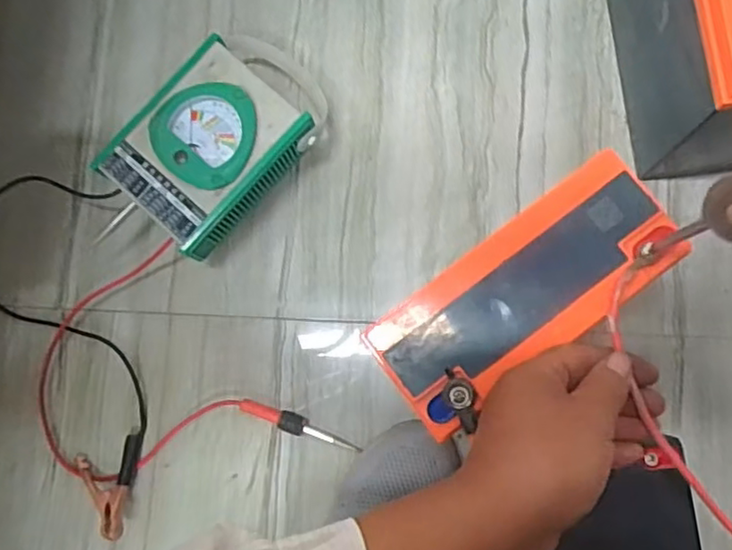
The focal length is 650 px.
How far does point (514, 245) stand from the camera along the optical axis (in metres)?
0.379

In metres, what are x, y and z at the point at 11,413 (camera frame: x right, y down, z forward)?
(-0.326, 0.128, 0.598)

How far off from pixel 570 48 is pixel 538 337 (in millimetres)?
324

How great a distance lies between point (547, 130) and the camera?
1.870 feet

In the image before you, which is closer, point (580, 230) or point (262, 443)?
point (580, 230)

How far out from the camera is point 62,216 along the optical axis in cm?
62.0

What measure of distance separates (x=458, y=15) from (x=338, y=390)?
1.161ft

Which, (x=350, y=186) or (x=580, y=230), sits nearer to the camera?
(x=580, y=230)

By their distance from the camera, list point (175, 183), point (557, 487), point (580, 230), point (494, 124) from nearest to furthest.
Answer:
point (557, 487) < point (580, 230) < point (175, 183) < point (494, 124)

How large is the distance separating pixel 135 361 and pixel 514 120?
0.399m

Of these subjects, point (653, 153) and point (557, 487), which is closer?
point (557, 487)

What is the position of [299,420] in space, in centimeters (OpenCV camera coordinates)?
(-5.6, 12.4, 55.1)

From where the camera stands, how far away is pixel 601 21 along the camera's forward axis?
57.8cm

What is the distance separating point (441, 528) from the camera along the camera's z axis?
26.2 centimetres

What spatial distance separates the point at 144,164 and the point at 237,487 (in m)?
0.281

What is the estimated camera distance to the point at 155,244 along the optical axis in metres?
0.596

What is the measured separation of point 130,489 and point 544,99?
499 mm

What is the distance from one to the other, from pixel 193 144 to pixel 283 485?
0.296 meters

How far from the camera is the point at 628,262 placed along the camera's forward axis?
0.370 meters

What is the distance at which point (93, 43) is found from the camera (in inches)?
24.99

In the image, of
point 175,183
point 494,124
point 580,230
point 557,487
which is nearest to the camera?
point 557,487

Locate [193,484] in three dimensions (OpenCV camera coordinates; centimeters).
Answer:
(-15.0, 18.2, 56.6)

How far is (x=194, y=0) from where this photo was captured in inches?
24.79
